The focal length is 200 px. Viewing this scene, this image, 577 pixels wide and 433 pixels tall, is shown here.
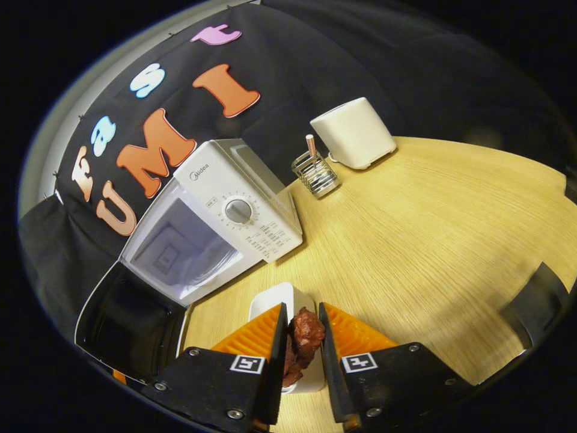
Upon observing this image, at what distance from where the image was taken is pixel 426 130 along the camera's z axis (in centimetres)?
52.8

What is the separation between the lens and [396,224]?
229 millimetres

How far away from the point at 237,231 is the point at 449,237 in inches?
11.75

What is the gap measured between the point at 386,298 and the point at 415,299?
0.108ft

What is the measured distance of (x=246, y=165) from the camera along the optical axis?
316mm

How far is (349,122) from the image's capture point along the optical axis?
31.6cm

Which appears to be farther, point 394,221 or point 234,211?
point 234,211

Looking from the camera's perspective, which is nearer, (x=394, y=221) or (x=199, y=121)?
(x=394, y=221)

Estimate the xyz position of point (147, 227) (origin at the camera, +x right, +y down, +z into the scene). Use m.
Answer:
(-0.287, 0.022, 0.311)

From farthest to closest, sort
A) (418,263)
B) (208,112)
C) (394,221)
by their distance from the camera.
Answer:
1. (208,112)
2. (394,221)
3. (418,263)

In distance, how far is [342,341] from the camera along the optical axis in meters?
0.08

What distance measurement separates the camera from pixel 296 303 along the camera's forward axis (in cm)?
17.5

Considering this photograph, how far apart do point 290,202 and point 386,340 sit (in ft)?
1.29

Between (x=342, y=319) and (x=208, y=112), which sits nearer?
(x=342, y=319)

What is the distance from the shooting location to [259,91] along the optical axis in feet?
1.77

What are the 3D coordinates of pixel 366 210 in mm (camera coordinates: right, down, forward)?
(127, -12, 297)

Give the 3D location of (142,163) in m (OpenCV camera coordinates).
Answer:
(-0.615, -0.255, 0.597)

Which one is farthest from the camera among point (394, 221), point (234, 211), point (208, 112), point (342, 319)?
point (208, 112)

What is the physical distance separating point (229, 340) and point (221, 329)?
29.4 cm

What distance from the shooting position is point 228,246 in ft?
1.40

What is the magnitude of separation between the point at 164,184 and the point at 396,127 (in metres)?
0.98

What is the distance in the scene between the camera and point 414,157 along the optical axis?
1.006 feet

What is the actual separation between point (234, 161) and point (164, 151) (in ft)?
1.81
